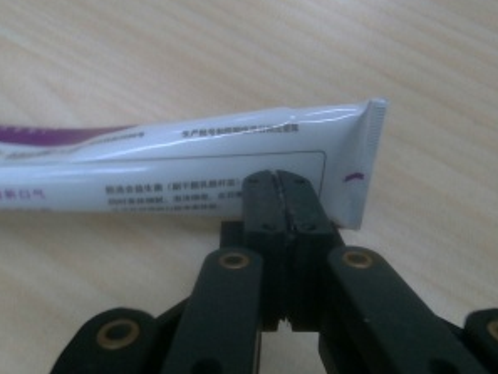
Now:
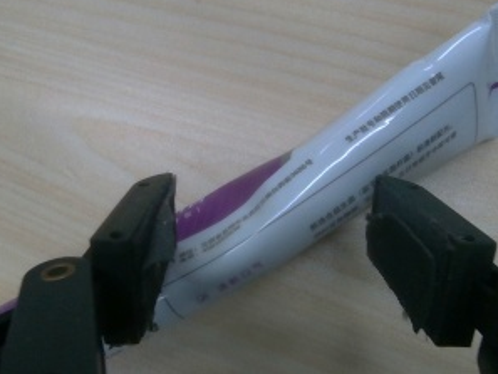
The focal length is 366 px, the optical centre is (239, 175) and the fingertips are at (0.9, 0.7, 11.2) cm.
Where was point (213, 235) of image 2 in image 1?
[27, 152]
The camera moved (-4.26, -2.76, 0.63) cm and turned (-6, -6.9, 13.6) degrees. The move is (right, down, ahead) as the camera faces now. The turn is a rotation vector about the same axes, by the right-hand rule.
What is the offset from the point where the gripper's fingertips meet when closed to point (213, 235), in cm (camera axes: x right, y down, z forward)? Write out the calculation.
In image 1: (27, 152)
Lens distortion: small
With the camera's turn undone = (27, 152) rotated by (6, 6.9, -13.6) degrees = (77, 159)
Parallax in x = 77 - 213 = -136 px
Pixels from centre = 77 - 239 = -162 px
Depth = (focal length · move right - pixels from centre · move ahead) / parallax = (366 · (-4.26) - (-162) · 0.63) / (-136) = (-1559.16 - (-102.06)) / (-136) = -1457.1 / (-136) = 10.7 cm
Right of the camera = (x - centre x) · depth / focal length = (213 - 239) · 10.7 / 366 = -0.8 cm
Down from the camera = (y - centre y) · depth / focal length = (235 - 175) · 10.7 / 366 = 1.8 cm
From the fingertips = (right, down, depth) - fingertips = (-0.8, 1.8, 10.7) - (0.9, 0.7, 11.2) = (-1.7, 1.1, -0.5) cm
Between the fingers? yes
